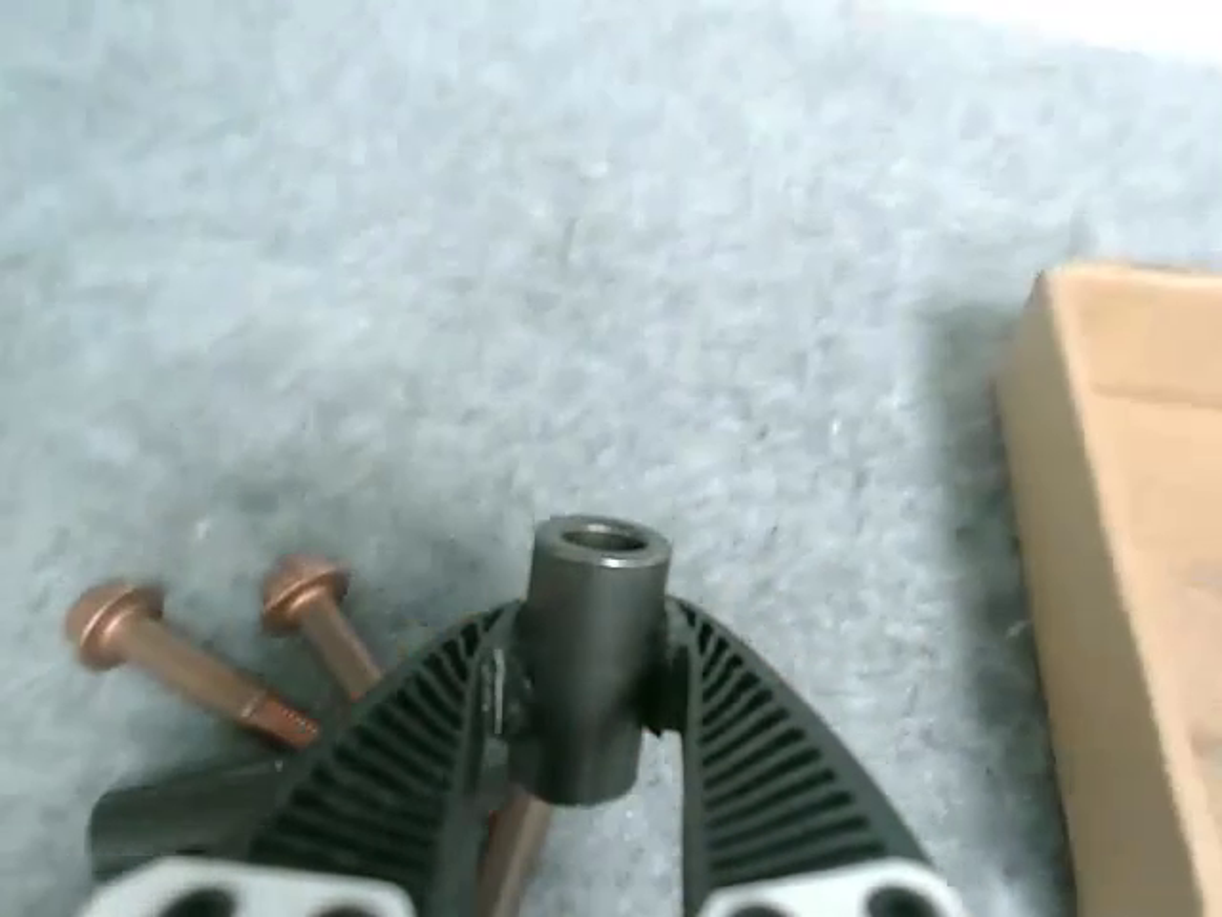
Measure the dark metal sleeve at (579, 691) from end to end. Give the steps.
True span: about 4.0 cm
Opposite edges: (561, 802), (608, 520)
Span in pixels = sqrt((608 - 561)^2 + (802 - 520)^2) = 286 px
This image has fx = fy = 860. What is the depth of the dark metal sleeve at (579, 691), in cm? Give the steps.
Distance = focal length * true span / span in pixels = 860 * 4.0 / 286 = 12.0 cm
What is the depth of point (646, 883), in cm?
16.4
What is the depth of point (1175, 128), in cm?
32.4
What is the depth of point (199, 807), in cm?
15.6
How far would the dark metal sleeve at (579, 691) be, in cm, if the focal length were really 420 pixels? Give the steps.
Distance = focal length * true span / span in pixels = 420 * 4.0 / 286 = 5.9 cm
